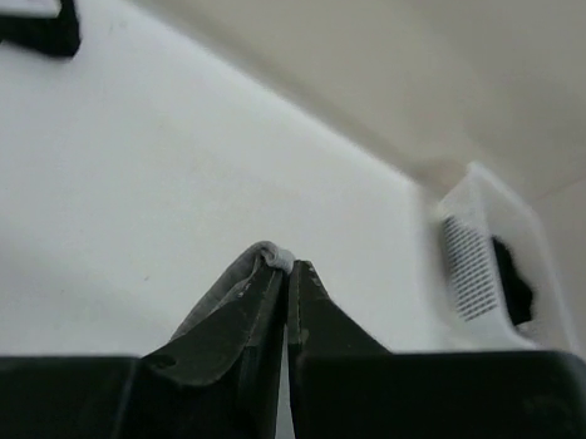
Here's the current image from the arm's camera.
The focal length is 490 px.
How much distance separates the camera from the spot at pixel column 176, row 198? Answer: 507 millimetres
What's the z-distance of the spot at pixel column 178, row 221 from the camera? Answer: 499 millimetres
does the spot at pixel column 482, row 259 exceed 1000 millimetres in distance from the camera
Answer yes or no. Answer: no
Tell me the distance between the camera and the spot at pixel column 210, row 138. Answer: 574 millimetres
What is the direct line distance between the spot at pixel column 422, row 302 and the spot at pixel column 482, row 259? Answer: 148 millimetres
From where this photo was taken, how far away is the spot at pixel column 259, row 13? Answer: 669 millimetres
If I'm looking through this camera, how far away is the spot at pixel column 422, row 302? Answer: 723 millimetres
